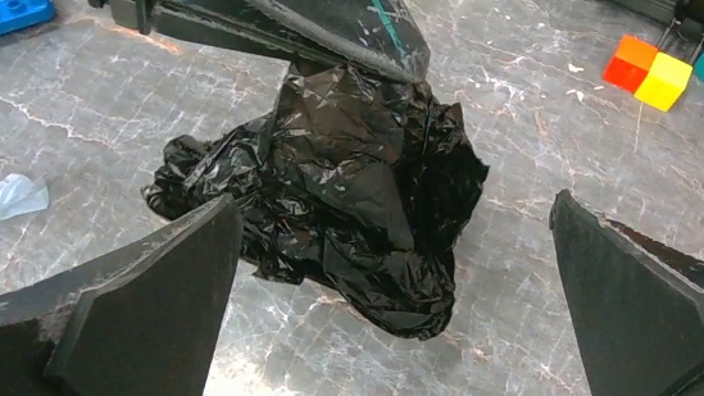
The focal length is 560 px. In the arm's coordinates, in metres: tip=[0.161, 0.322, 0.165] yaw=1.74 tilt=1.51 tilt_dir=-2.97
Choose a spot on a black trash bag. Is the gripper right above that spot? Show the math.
Black trash bag: pixel (353, 172)
Where the gripper would land: (385, 271)
Offset right in the image ≈ -0.012 m
Offset up in the image ≈ 0.017 m
Image right, in the arm's axes = (cos(yaw), sin(yaw)) = (cos(1.74), sin(1.74)) = (-0.168, 0.986)
Image up, in the arm's axes = (-sin(yaw), cos(yaw)) = (-0.986, -0.168)
Move = offset right × image right + offset up × image up = -0.012 × (-0.168, 0.986) + 0.017 × (-0.986, -0.168) = (-0.015, -0.015) m
New position = tip + move = (0.161, 0.322) + (-0.015, -0.015) = (0.146, 0.307) m
Length of the move = √((-0.015)² + (-0.015)²) = 0.021 m
Lined up (within 0.02 m)? 0.021 ≥ 0.02, so no
